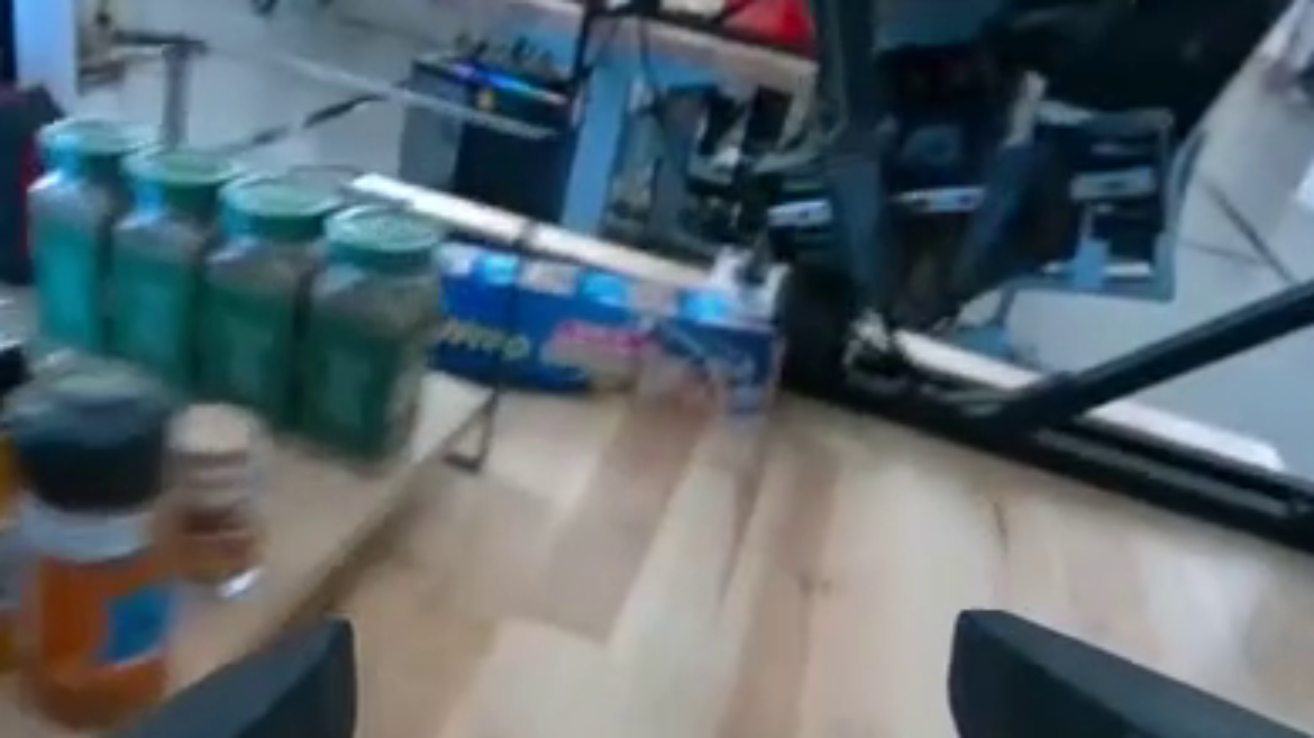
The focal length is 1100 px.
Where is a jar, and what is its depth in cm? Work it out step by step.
Position in the image: (379, 288)
Opposite edges: (340, 454), (400, 209)
Size in pixels = sqrt((400 - 340)**2 + (454 - 209)**2) = 252 px
Real size ~ 10.6 cm
Depth = focal length * real size / size in pixels = 1100 * 10.6 / 252 = 46.3 cm
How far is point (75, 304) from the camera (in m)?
0.485
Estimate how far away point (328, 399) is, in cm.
46.0
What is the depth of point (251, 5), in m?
4.331
